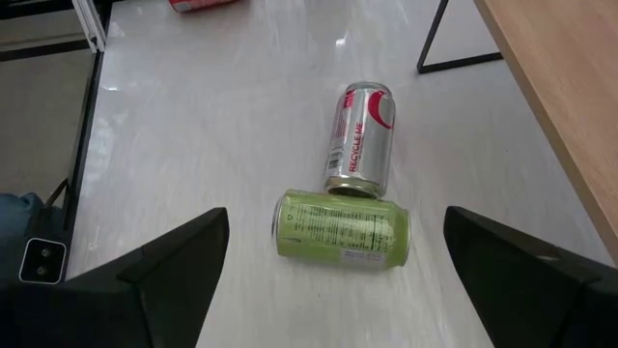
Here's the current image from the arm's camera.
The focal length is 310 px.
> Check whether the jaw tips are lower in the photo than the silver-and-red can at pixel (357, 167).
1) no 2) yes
2
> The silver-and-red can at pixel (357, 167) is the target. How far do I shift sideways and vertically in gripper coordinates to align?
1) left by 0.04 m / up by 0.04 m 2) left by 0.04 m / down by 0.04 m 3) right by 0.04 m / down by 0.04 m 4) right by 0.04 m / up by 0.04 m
3
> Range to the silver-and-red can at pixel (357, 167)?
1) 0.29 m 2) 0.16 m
1
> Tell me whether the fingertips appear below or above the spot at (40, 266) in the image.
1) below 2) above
2
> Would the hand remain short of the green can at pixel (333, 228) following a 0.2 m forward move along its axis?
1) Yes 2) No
2
